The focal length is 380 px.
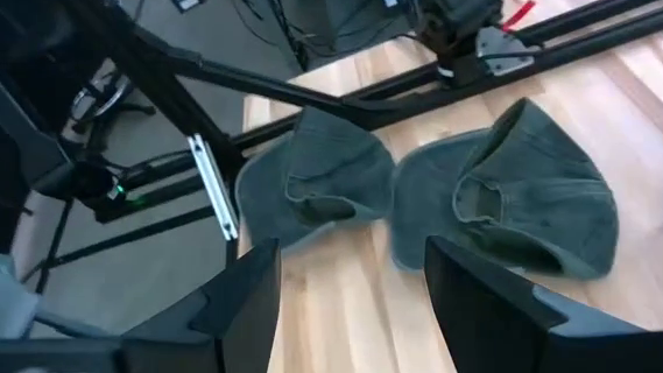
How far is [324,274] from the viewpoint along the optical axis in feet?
1.499

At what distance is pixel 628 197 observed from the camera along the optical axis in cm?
38.5

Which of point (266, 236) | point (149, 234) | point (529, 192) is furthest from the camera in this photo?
point (149, 234)

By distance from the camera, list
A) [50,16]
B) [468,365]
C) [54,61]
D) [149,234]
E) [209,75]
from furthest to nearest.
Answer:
[54,61], [50,16], [149,234], [209,75], [468,365]

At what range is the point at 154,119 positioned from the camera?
2438 millimetres

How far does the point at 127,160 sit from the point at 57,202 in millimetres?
512

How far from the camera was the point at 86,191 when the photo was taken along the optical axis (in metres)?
0.601

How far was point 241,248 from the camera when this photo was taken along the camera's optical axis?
52.2cm

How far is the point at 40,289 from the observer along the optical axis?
187.5 cm

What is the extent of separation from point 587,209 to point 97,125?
293.9 centimetres

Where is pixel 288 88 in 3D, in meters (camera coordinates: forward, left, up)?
(0.488, 0.056, 0.126)

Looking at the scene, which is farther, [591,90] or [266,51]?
[266,51]

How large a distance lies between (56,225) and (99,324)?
884mm

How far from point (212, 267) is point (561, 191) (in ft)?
4.694

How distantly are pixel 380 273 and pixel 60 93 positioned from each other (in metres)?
2.895

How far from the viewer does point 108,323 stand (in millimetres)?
1598

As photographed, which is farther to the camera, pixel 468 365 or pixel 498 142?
pixel 498 142

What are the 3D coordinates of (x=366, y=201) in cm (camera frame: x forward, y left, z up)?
(46.4, -4.2, -1.8)

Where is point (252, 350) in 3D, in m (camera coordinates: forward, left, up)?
(0.075, 0.016, -0.033)

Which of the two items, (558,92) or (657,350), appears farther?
(558,92)

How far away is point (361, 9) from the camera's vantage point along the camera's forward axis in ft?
6.464

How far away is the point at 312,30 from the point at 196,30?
2.759 ft

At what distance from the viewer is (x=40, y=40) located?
2.169m
